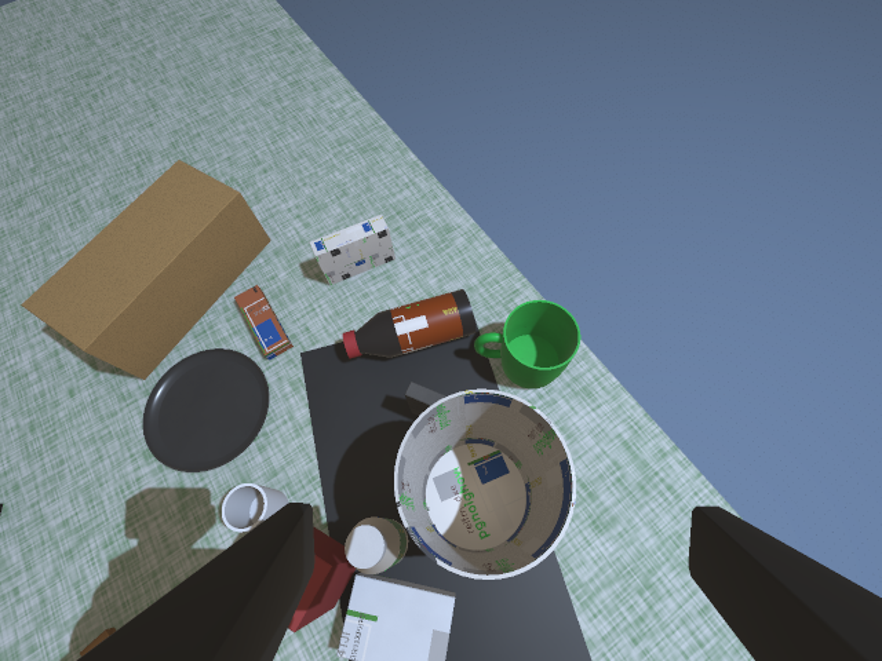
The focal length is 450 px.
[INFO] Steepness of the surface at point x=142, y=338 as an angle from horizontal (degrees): 90
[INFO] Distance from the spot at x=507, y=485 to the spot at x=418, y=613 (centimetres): 14.2
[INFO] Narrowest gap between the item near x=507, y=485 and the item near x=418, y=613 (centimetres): 3.5
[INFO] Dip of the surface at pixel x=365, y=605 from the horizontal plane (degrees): 0
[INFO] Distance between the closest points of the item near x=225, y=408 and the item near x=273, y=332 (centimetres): 1.3
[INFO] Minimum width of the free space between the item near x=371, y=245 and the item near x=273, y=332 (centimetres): 7.5
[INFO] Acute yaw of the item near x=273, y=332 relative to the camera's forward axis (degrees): 28
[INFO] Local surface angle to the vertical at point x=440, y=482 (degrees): 90
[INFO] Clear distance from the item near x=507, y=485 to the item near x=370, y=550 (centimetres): 2.1
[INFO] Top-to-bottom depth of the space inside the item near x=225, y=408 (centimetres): 0.9
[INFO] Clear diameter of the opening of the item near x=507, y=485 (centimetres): 11.7
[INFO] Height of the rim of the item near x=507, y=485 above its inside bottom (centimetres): 16.9
